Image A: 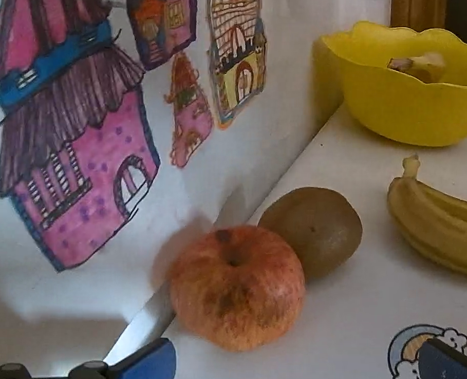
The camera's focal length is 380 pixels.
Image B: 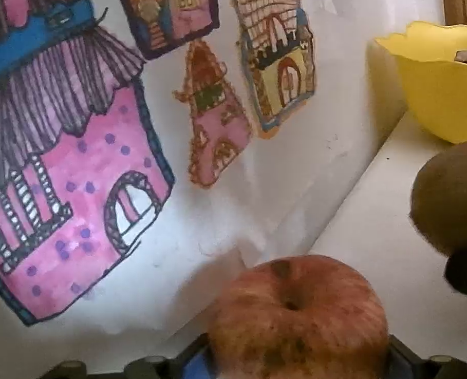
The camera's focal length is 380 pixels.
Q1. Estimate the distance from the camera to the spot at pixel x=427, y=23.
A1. It's about 39cm away.

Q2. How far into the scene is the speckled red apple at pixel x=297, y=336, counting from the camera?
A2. About 11cm from the camera.

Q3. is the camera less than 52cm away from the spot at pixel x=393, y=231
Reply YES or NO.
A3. YES

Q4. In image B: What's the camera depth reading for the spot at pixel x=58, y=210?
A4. Maybe 10cm.

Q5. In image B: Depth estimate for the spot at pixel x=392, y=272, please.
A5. 20cm, roughly.

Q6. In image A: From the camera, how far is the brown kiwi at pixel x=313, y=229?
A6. 21cm from the camera.

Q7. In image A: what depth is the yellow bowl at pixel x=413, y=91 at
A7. 31cm.

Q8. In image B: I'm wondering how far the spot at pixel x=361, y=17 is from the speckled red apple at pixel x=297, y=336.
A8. It comes to 32cm.

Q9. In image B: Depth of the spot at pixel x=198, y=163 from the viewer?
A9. The spot at pixel x=198, y=163 sits about 15cm away.

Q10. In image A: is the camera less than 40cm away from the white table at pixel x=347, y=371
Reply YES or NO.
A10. YES

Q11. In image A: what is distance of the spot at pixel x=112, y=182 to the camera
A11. 16cm.

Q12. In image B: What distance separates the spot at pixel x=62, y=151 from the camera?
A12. I'd say 10cm.

